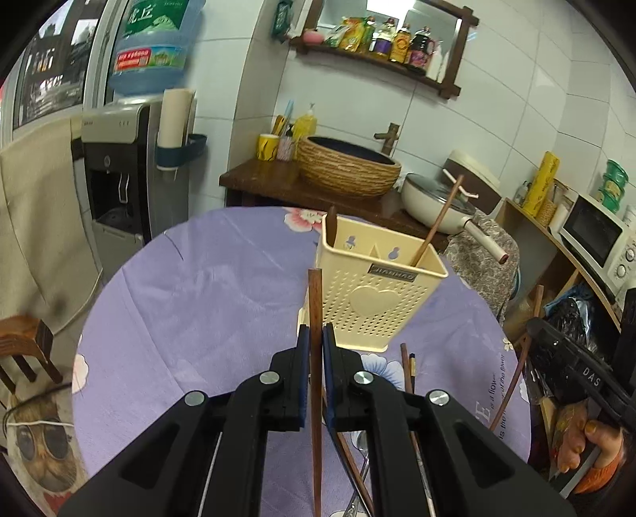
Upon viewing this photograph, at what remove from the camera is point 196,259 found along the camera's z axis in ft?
1.232

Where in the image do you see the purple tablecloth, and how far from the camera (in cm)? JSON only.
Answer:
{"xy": [198, 302], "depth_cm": 31.7}

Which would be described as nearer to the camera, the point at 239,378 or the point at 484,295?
the point at 239,378

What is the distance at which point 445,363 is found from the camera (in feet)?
1.073

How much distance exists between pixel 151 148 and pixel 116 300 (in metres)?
0.493

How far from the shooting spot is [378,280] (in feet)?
0.798

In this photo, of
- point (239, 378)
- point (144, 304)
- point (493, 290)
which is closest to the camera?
point (239, 378)

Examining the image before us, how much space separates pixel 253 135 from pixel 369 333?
0.900 metres

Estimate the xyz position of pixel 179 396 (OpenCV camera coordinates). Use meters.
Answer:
(-0.152, 0.141, 0.209)

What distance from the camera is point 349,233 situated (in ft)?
0.936

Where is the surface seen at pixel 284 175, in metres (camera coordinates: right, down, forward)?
(-0.118, -0.332, 0.828)

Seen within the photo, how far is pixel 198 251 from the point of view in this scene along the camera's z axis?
391 millimetres

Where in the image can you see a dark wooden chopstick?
(315, 358)

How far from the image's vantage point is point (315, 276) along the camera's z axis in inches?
4.74

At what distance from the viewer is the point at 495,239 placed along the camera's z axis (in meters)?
0.689

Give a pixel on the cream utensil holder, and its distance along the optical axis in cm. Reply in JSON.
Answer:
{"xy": [373, 302], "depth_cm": 26.4}

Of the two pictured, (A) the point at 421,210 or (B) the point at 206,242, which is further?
(A) the point at 421,210

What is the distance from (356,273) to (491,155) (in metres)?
1.226

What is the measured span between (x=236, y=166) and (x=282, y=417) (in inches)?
36.22

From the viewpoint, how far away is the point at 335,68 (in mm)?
817
